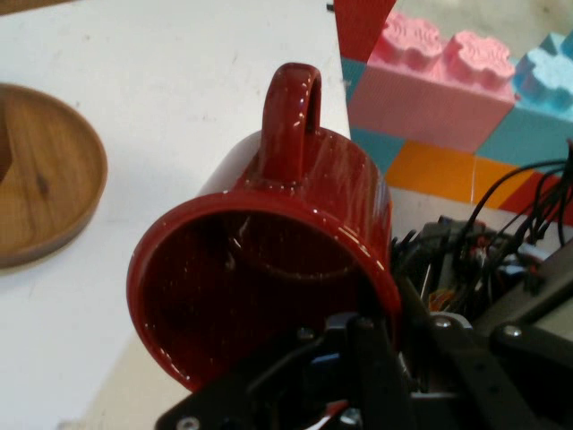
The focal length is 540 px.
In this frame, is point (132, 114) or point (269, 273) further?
point (132, 114)

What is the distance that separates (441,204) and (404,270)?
0.517 meters

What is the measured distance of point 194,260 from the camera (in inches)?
8.26

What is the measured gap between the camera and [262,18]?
560 mm

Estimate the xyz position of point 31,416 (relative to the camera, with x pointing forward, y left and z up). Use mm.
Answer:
(292, 136, -108)

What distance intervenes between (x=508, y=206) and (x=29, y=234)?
4.041 feet

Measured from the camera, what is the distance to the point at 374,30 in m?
0.929

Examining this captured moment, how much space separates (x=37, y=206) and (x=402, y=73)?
800 mm

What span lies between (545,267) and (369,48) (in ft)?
1.735

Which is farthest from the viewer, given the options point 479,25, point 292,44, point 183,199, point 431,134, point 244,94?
point 479,25

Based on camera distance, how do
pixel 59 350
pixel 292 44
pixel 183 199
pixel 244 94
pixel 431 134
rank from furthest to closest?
pixel 431 134
pixel 292 44
pixel 244 94
pixel 183 199
pixel 59 350

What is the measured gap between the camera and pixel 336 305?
22.4 cm

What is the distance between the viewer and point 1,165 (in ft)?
1.136

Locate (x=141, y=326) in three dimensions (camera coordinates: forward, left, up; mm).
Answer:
(177, 47, -36)

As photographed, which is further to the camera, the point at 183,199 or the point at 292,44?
the point at 292,44

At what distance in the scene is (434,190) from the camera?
1.268 metres

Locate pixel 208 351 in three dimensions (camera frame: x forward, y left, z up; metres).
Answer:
(0.200, 0.029, -0.051)

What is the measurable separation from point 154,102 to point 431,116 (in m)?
0.768

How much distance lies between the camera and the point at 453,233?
77.6 cm

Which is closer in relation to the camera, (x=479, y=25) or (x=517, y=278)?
(x=517, y=278)

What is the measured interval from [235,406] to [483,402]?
1.90 inches

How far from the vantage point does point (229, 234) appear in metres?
0.232

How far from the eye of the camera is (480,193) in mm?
1293
